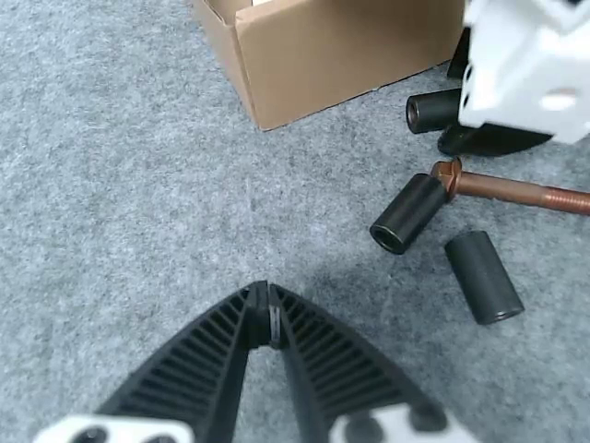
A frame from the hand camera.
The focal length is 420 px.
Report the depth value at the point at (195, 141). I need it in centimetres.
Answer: 22.1 cm
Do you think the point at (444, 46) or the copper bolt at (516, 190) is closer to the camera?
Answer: the copper bolt at (516, 190)
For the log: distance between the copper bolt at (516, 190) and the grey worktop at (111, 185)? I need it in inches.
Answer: 7.6 in
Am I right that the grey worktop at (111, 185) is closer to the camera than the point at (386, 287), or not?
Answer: nope
